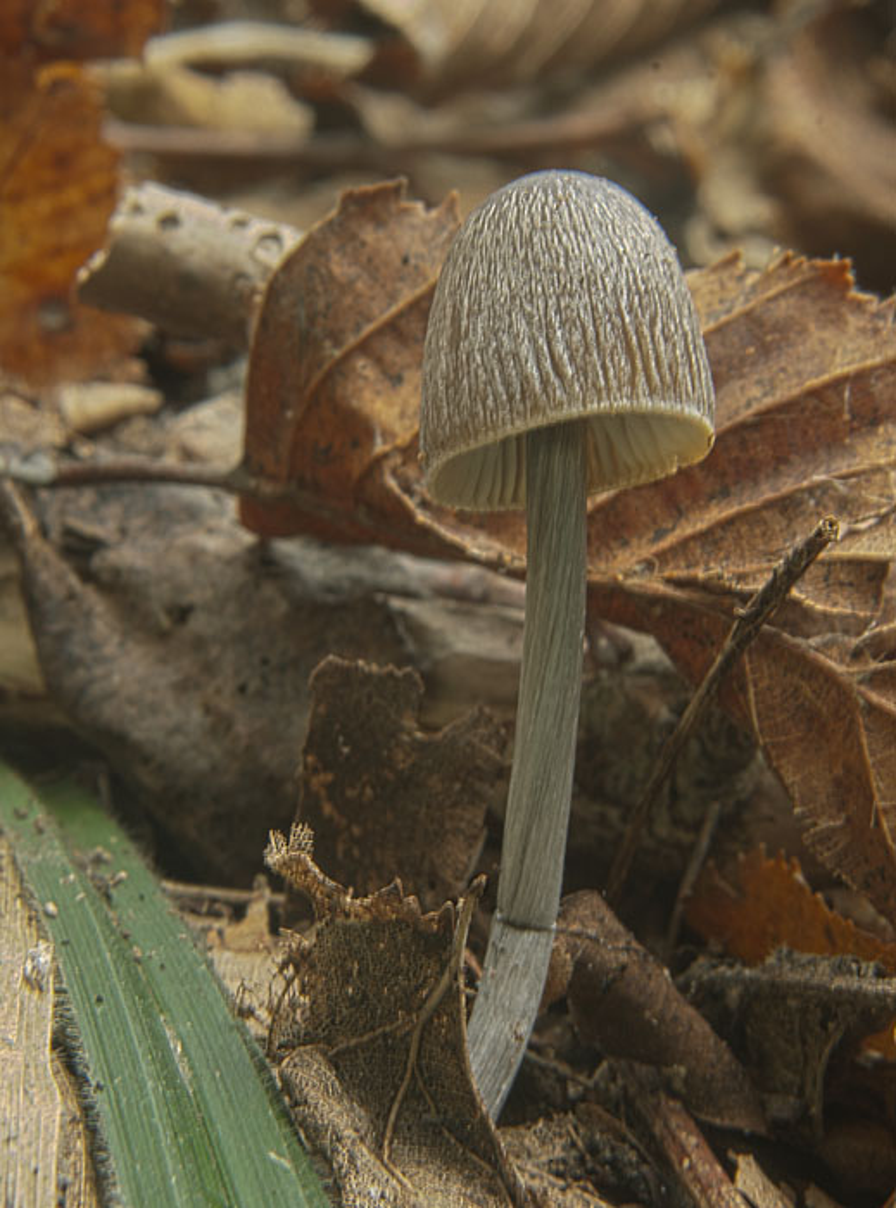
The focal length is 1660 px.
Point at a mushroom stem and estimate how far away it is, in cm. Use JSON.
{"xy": [537, 758], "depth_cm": 10.4}
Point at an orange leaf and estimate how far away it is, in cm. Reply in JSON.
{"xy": [342, 356], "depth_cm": 12.3}
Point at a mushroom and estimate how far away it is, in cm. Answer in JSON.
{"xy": [544, 440], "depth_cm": 10.4}
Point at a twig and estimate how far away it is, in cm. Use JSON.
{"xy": [713, 682], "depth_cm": 11.0}
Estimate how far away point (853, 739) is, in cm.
11.1
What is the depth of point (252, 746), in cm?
12.8
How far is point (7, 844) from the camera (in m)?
0.113
